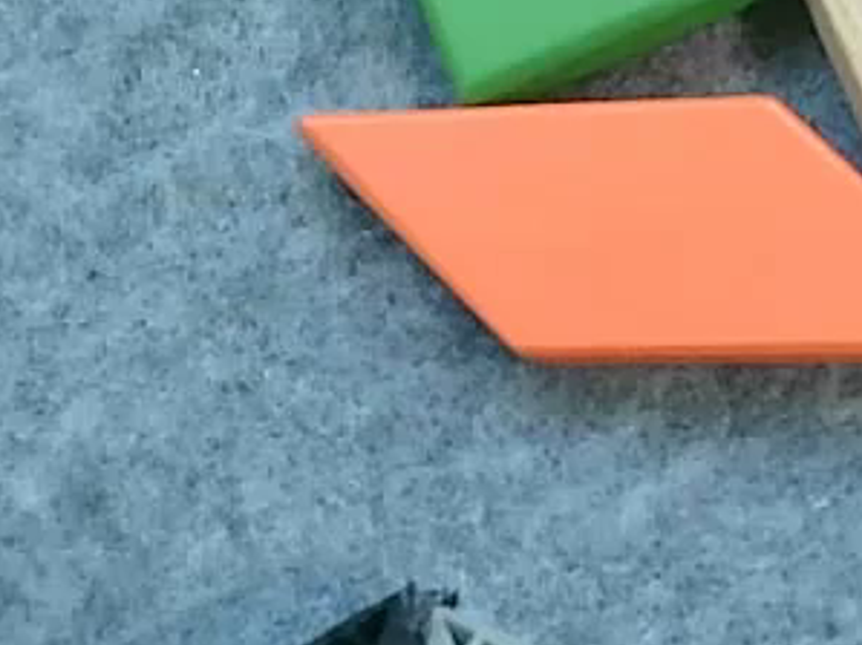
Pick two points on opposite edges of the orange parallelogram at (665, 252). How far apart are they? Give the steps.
Physical span ≈ 2.5 cm
Opposite edges: (665, 102), (665, 358)
Span in pixels = 358 - 102 = 256 px
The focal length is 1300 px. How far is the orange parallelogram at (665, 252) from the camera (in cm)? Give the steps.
Distance from the camera = focal length * physical span / span in pixels = 1300 * 2.5 / 256 = 12.7 cm
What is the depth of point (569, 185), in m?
0.127
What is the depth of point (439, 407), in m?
0.138
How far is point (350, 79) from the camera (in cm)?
14.3
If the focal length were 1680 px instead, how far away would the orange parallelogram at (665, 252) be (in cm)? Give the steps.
Distance from the camera = focal length * physical span / span in pixels = 1680 * 2.5 / 256 = 16.4 cm
